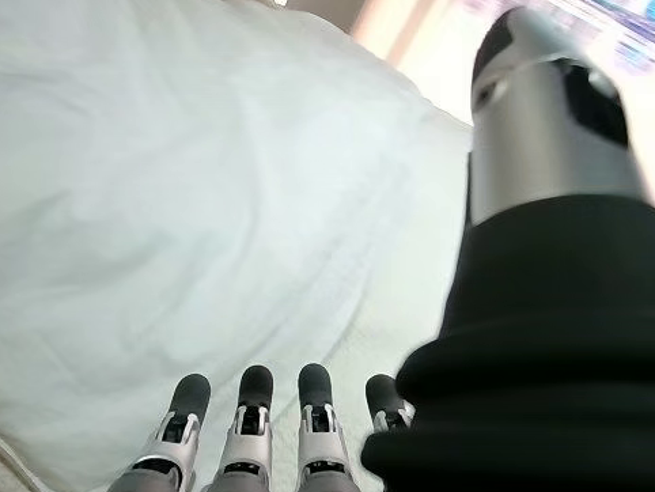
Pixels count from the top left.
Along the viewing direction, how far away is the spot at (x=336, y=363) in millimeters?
Around 341 millimeters.
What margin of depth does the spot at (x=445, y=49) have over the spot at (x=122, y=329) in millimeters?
Around 2446 millimeters.
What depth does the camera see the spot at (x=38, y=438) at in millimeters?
Around 278 millimeters.
